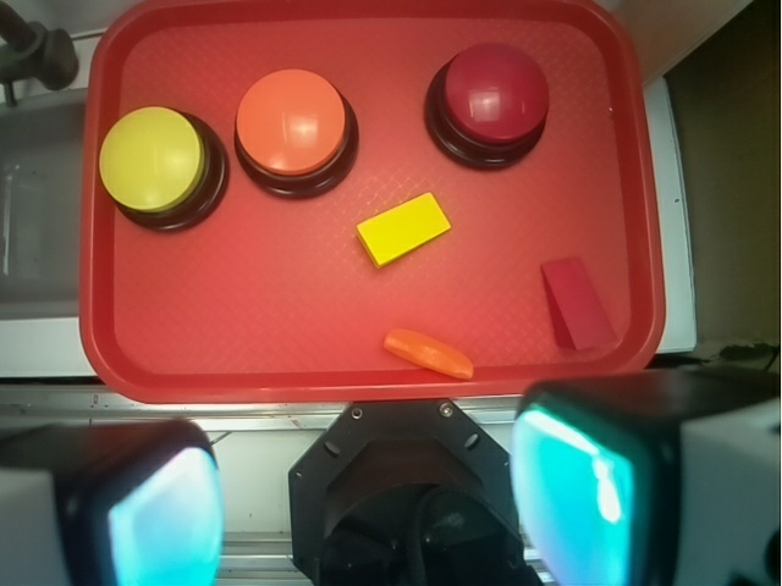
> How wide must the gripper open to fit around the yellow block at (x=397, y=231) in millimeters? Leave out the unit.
30
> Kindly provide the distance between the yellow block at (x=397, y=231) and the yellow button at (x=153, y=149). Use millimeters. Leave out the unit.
168
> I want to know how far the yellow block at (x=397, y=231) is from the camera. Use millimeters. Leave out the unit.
269
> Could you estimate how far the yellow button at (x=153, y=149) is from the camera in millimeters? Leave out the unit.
253
